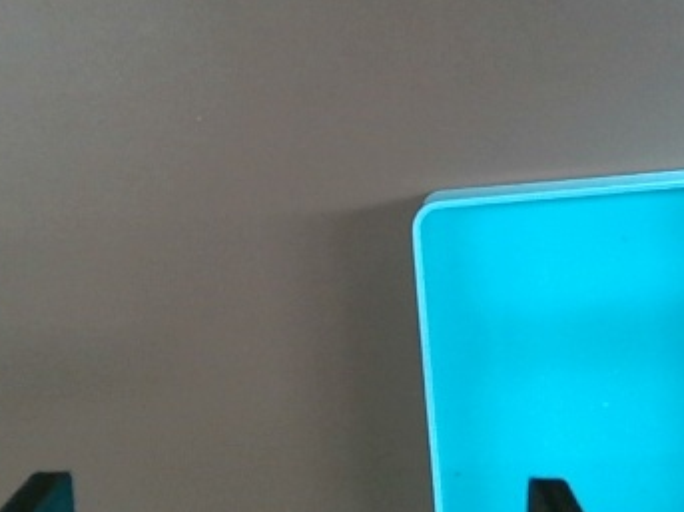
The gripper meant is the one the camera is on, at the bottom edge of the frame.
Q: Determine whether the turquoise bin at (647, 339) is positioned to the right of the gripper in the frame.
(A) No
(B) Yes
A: (B) Yes
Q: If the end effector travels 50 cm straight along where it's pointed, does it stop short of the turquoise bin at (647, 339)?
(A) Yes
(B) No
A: (B) No
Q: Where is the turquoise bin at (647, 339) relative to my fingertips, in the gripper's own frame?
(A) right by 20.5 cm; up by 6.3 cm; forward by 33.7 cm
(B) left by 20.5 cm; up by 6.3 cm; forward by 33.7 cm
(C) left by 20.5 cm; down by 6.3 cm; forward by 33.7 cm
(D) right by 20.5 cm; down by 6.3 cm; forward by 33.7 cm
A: (D) right by 20.5 cm; down by 6.3 cm; forward by 33.7 cm
